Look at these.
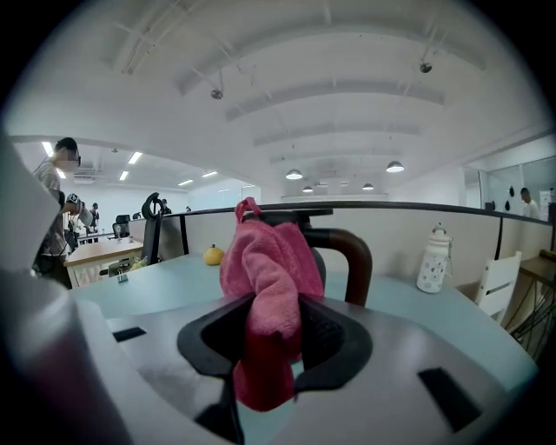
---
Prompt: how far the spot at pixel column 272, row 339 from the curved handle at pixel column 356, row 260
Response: About 0.09 meters.

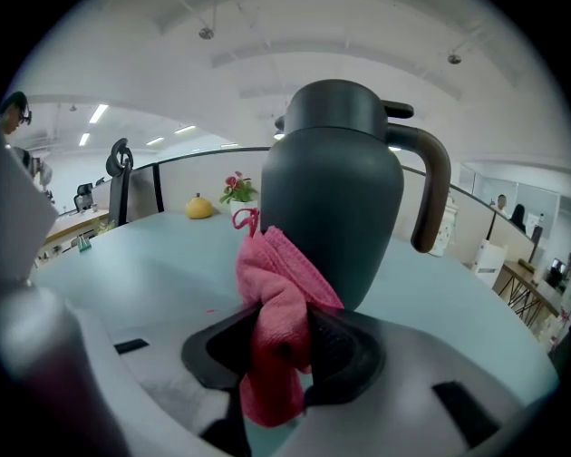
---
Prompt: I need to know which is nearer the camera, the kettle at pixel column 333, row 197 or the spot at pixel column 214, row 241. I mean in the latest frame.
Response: The kettle at pixel column 333, row 197.

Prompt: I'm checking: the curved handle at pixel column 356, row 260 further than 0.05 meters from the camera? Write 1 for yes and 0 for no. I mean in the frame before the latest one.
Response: 1

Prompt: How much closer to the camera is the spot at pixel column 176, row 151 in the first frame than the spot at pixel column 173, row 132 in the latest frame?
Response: 1.58 meters.

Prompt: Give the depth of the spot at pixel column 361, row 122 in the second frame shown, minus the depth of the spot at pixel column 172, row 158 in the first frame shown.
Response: -1.88 meters.

